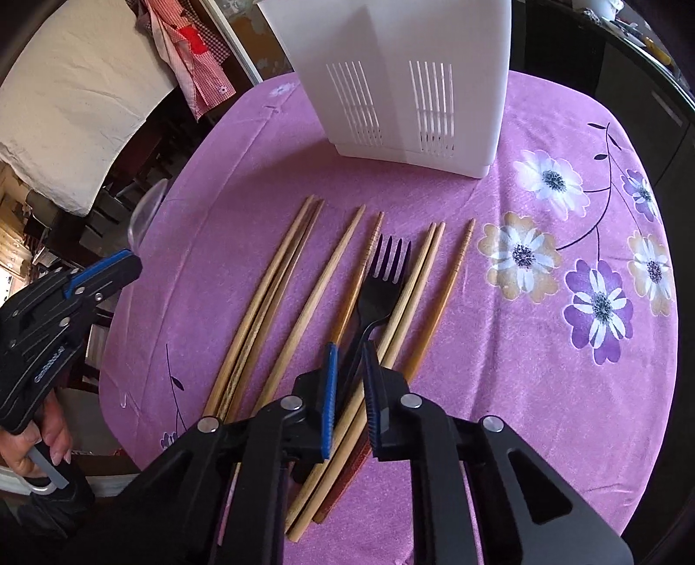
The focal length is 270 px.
Operator: I'd like the distance from the camera to the black fork near (382, 283). (in cm) Just the number.
Robot: 16.5
Operator: Along the viewing direction, how far away is the wooden chopsticks near (269, 296)? (in cm) Just the number.
Robot: 18.7
Operator: Out of the point at (241, 218) and the point at (410, 314), which is closer in?
Robot: point at (410, 314)
Operator: The point at (396, 116) further away than the point at (130, 398)? (Y/N)
Robot: N
